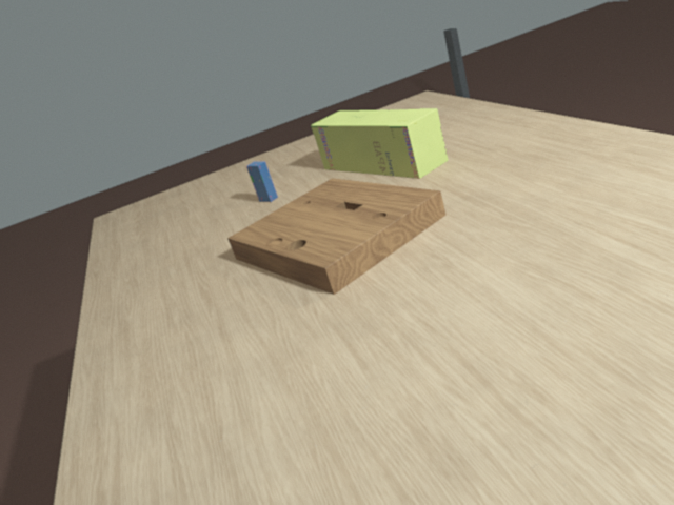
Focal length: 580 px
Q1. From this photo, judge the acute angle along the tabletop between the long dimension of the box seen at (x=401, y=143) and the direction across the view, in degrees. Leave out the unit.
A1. 48

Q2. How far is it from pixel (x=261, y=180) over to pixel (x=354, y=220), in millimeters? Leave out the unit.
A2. 285

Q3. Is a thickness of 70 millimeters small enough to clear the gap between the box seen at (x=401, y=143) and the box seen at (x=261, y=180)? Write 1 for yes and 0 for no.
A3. 1

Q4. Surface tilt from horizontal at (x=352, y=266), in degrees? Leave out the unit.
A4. 90

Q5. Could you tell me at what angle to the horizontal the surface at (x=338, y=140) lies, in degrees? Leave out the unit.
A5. 90

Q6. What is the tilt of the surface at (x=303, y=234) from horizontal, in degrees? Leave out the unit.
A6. 0

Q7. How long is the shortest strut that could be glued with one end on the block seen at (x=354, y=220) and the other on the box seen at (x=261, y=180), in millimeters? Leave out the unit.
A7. 123

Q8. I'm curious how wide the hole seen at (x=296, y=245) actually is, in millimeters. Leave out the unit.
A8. 26

